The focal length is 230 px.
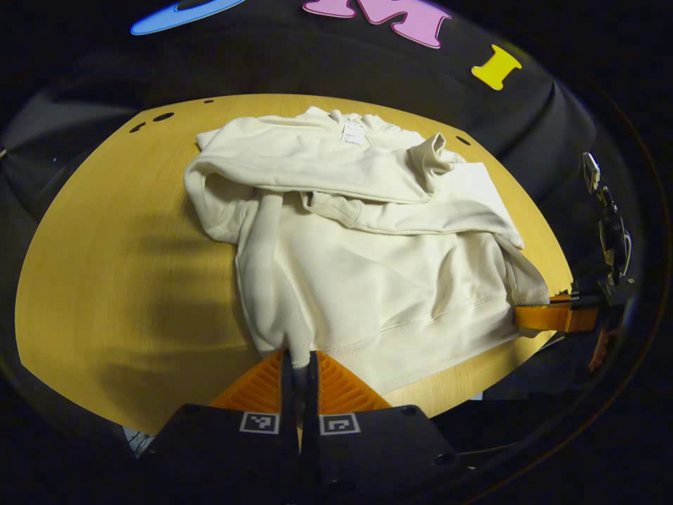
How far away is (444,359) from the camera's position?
16.2 cm

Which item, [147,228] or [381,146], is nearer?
[147,228]

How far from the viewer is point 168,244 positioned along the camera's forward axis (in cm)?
17.0

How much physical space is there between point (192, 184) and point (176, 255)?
0.075 metres

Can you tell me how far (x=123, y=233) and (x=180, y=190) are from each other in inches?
3.64

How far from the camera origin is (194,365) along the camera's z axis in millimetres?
121

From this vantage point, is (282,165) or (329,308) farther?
(282,165)

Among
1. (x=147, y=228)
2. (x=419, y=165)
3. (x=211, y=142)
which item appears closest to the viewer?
(x=147, y=228)

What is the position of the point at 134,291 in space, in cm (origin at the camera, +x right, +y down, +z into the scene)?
(-17.2, 3.8, 13.2)

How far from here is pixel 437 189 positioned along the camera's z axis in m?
0.273

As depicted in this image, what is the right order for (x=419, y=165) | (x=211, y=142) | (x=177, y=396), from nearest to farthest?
(x=177, y=396) < (x=211, y=142) < (x=419, y=165)

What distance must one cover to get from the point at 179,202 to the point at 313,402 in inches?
9.86

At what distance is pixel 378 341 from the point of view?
15.6cm

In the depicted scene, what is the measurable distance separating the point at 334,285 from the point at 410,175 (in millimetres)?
213

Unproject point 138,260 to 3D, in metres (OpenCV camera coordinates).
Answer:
(-0.183, 0.007, 0.149)

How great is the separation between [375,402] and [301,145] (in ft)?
1.079

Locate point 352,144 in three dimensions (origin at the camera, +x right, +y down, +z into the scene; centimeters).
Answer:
(3.3, -19.6, 32.5)

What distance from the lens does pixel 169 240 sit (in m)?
0.172

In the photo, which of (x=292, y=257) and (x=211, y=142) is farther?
(x=211, y=142)

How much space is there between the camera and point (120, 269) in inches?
5.41

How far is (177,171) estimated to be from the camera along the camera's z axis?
229 mm

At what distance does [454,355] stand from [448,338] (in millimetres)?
22

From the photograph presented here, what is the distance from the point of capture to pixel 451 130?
2.021 ft
